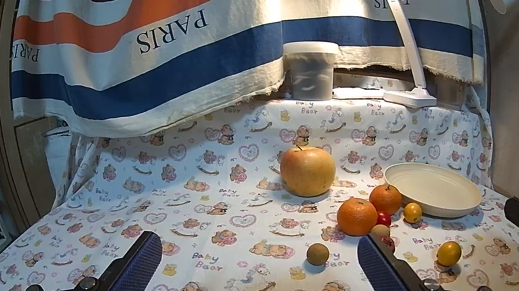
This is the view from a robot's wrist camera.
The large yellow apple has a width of 3.4 in.
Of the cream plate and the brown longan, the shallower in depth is the brown longan.
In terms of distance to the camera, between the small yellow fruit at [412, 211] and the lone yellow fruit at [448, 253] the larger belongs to the small yellow fruit.
